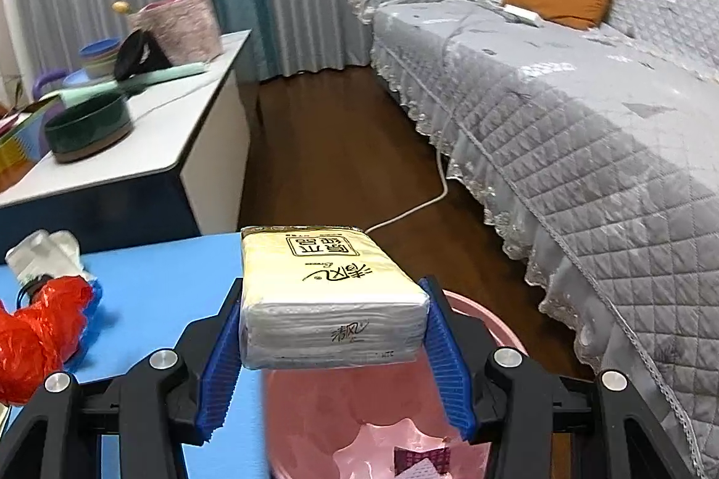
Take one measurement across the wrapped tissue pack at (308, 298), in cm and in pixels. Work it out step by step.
Real size ≈ 5.2 cm
Endpoints: (241, 298), (428, 298)
Size in pixels = 428 − 241 = 187 px
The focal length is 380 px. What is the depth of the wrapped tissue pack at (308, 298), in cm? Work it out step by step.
Distance = focal length × real size / size in pixels = 380 × 5.2 / 187 = 10.6 cm
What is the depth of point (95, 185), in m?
0.386
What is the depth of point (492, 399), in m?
0.066
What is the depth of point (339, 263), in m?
0.126
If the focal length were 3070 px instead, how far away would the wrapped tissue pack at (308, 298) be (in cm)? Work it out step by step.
Distance = focal length × real size / size in pixels = 3070 × 5.2 / 187 = 85.4 cm
